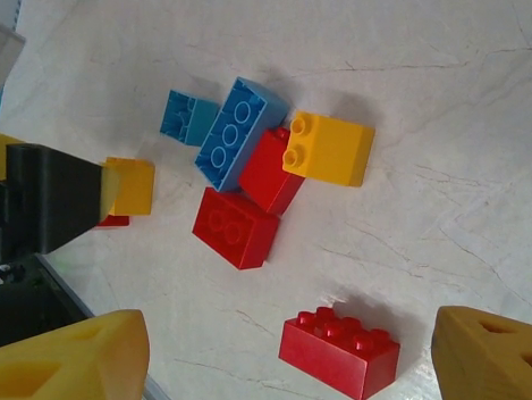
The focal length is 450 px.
Which of the two gets the larger horizontal pixel coordinate, the red lego at x=353, y=359 or the blue plastic brick at x=253, y=109?
The red lego.

Sliding the red lego at x=353, y=359 straight sideways out of the frame, which way is the shorter trip, right or left?
Right.

